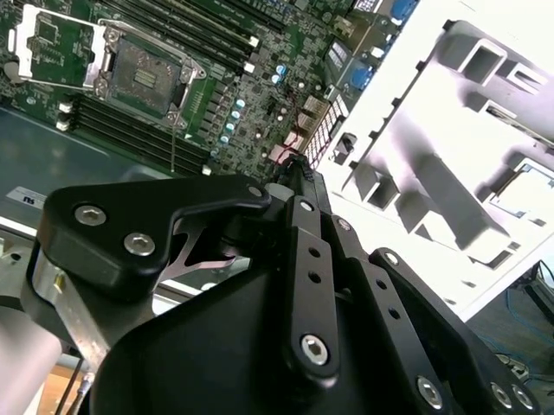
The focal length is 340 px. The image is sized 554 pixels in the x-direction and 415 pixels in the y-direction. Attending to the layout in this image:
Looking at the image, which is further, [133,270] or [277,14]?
[277,14]

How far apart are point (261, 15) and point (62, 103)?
206 millimetres

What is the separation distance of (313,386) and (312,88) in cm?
30.0

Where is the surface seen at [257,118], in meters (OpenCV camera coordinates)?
(-0.018, -0.086, 0.343)

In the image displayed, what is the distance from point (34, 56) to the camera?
320mm

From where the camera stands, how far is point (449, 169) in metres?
0.347

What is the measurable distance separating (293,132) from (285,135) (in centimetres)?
1.7

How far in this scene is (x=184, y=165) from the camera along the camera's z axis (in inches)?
14.60

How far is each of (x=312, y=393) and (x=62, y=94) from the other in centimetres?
38.0

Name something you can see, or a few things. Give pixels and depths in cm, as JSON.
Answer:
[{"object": "CPU socket", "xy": [143, 73], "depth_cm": 32.2}]

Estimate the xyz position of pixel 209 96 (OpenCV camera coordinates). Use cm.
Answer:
(-6.4, -10.6, 33.3)

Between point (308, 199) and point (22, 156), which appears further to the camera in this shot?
point (22, 156)

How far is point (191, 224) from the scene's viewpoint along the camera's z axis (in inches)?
3.82

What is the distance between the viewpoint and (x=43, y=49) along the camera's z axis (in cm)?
31.7

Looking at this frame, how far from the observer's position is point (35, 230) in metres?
0.239

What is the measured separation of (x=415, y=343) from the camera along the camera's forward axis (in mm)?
79

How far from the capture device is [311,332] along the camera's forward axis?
0.227 feet

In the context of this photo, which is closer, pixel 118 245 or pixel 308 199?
pixel 118 245
